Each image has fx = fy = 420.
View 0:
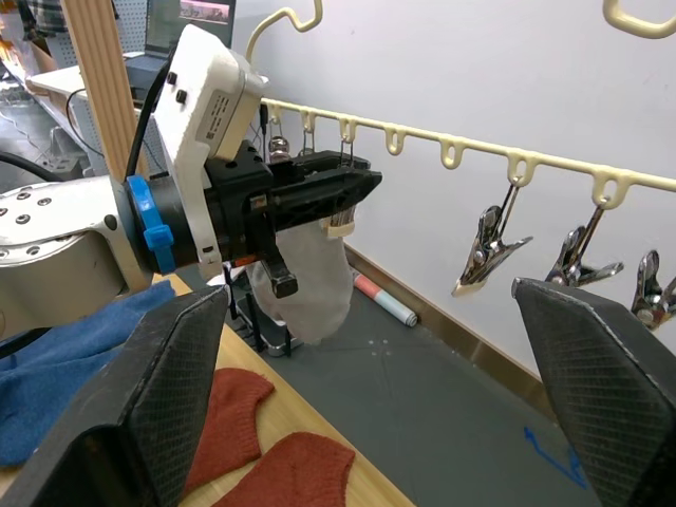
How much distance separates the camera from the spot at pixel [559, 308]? 3.4 inches
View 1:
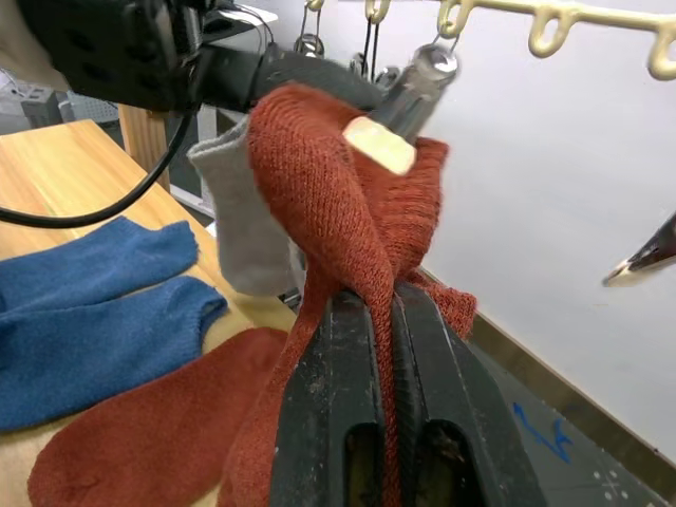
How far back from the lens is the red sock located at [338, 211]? 3.6 inches
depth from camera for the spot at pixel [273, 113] 3.9 inches
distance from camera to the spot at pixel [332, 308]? 3.2 inches
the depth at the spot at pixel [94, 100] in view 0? 18.6 inches
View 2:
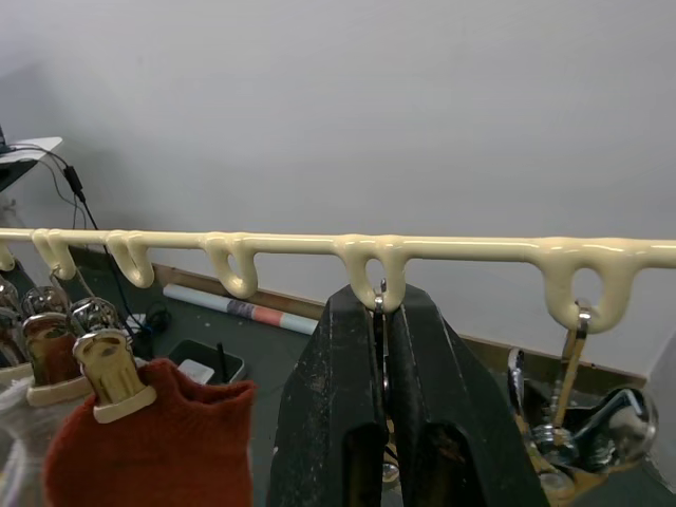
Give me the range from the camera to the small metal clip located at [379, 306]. 3.4 inches
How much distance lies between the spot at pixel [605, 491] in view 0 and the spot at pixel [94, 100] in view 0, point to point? 22.1 inches
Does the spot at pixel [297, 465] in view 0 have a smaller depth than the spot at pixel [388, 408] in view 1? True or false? False
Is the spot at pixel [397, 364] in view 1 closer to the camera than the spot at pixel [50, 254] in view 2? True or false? True
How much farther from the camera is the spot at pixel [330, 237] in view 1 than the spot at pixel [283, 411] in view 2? 1.0 inches
